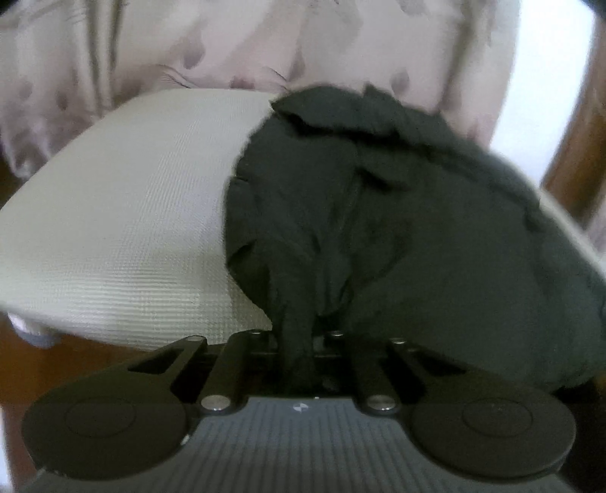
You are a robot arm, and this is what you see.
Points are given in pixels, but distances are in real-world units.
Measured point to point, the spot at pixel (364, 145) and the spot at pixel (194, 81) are 49.2cm apart.
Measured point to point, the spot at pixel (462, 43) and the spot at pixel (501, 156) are 44.8cm apart.
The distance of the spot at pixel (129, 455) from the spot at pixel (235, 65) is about 71.9cm.
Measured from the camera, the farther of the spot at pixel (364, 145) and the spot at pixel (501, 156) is the spot at pixel (501, 156).
